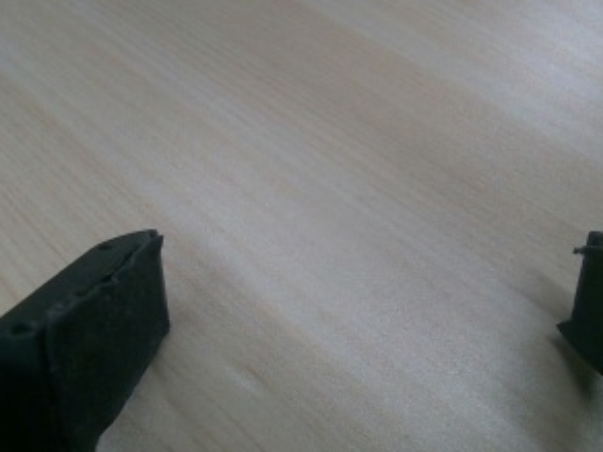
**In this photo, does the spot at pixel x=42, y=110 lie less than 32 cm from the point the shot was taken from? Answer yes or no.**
yes

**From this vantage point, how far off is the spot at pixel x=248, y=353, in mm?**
approximately 99 mm

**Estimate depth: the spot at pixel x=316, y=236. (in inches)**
approximately 4.3 in

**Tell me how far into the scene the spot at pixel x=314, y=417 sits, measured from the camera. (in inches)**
approximately 3.6 in

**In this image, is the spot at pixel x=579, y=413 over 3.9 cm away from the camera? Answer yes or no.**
yes

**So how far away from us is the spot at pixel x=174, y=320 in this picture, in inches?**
approximately 4.0 in

